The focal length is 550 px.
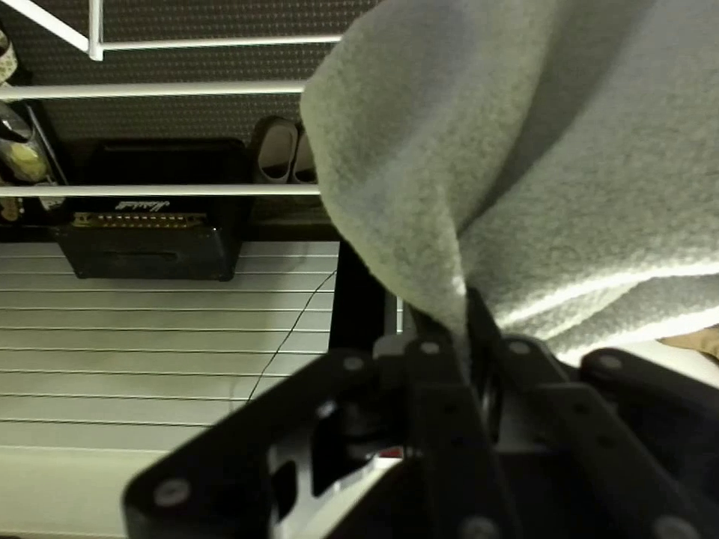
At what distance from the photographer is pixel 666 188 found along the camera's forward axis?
0.134m

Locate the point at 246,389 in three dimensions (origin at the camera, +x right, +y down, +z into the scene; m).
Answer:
(-0.284, 0.303, 1.376)

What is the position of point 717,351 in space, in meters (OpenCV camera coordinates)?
(0.902, 0.207, 1.406)

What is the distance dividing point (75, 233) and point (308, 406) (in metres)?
1.555

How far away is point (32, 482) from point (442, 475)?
154.5 centimetres

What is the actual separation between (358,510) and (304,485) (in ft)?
0.085

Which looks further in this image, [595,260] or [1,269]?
[1,269]

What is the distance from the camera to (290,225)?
179.4cm

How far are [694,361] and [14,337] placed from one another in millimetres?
1852

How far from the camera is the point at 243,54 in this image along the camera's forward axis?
146.9cm

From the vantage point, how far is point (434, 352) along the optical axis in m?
0.128

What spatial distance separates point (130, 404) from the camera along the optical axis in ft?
4.527

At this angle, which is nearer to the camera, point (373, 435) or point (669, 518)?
point (669, 518)

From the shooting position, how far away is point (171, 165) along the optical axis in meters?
1.647

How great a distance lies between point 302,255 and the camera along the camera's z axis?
5.508ft

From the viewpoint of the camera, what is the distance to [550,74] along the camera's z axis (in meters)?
0.146

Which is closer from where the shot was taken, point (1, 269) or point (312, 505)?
point (312, 505)

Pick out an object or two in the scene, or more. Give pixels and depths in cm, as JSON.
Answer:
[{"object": "pale grey jersey", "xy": [672, 165], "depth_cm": 13.4}]
